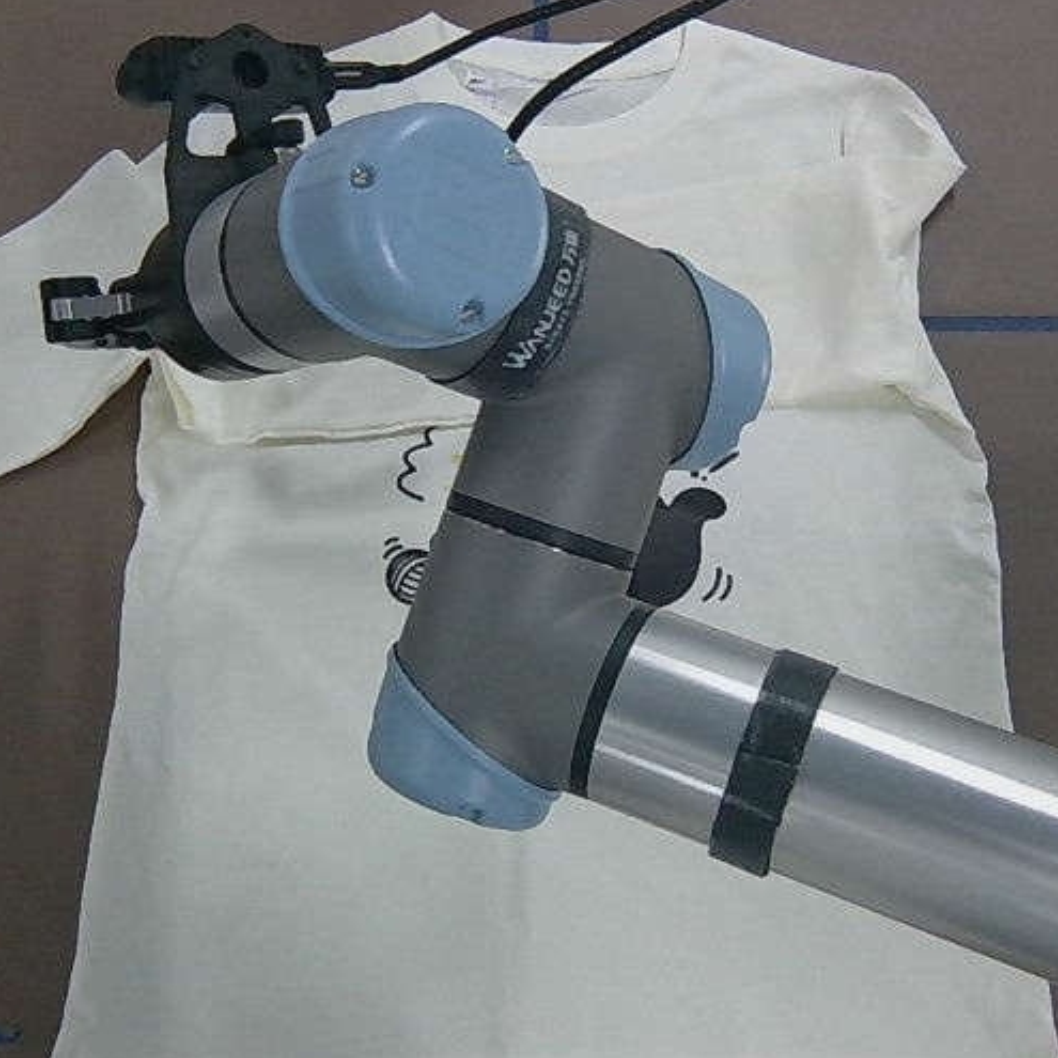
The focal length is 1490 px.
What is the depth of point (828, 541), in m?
0.85
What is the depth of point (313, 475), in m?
0.86
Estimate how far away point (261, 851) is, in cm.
78.6
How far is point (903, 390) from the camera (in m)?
0.87
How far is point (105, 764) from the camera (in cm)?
79.9
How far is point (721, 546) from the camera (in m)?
0.84
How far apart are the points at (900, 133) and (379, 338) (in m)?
0.55
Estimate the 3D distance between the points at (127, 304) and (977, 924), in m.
0.42
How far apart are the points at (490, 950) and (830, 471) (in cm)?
32.6
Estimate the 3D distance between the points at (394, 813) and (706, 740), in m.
0.33
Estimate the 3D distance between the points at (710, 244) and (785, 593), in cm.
22.4
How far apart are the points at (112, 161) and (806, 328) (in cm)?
43.7
